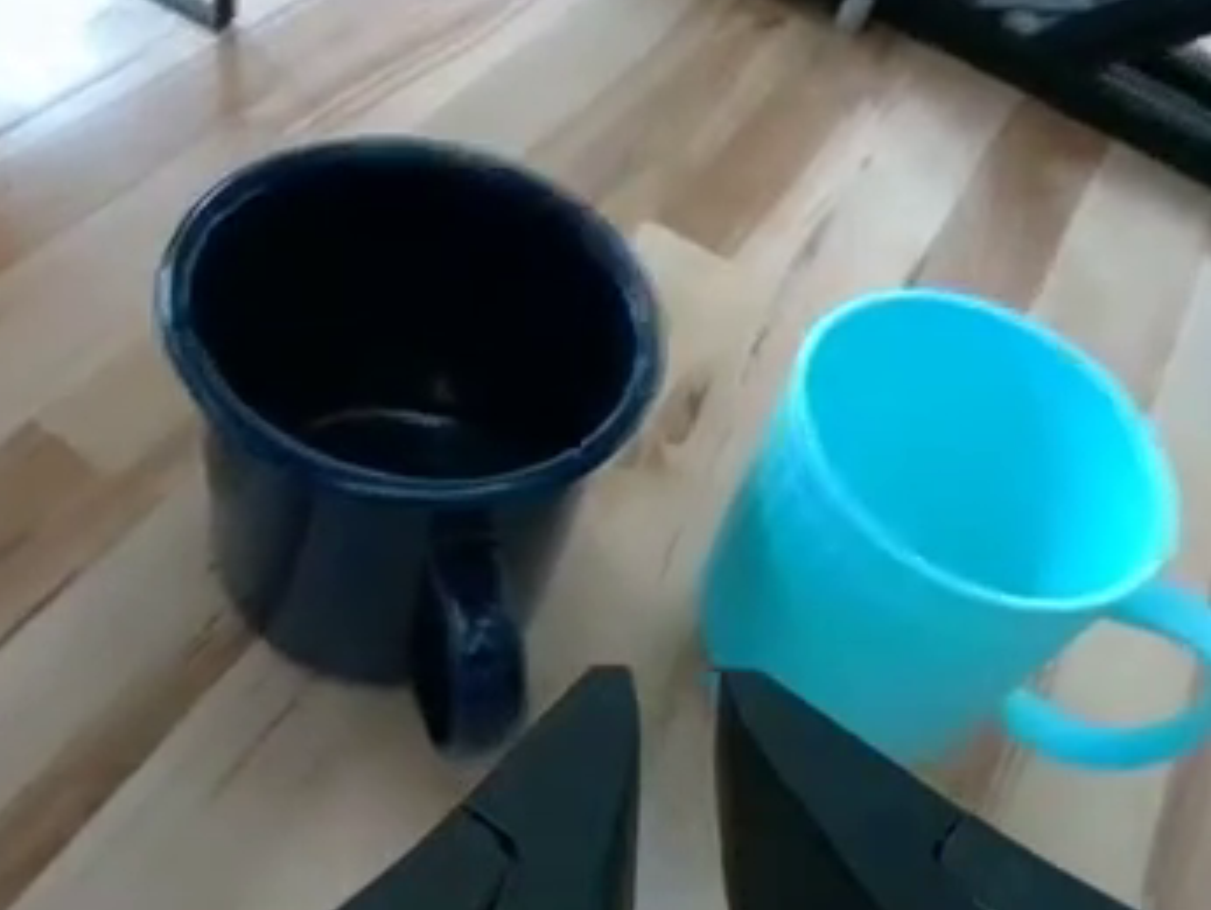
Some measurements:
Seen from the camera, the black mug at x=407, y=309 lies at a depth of 0.292 m.
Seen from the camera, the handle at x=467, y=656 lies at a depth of 0.213 m.
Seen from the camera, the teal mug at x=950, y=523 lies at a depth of 0.299 m.
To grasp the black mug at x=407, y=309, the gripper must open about 0.088 m.
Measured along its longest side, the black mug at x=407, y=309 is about 0.125 m.
